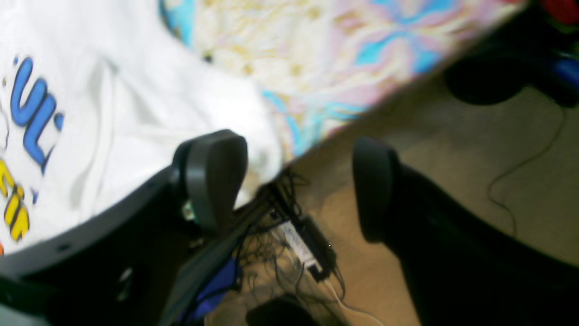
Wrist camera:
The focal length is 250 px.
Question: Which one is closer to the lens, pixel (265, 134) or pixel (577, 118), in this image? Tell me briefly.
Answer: Pretty sure it's pixel (265, 134).

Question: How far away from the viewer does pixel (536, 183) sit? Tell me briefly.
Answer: Roughly 733mm.

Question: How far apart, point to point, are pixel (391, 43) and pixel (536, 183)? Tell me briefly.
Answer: Around 910mm, point to point.

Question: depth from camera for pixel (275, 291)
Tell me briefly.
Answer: Close to 1024mm.

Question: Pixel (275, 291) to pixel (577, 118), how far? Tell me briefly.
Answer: 1141mm or so.

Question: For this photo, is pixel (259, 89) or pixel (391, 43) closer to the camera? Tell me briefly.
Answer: Pixel (391, 43) is nearer.

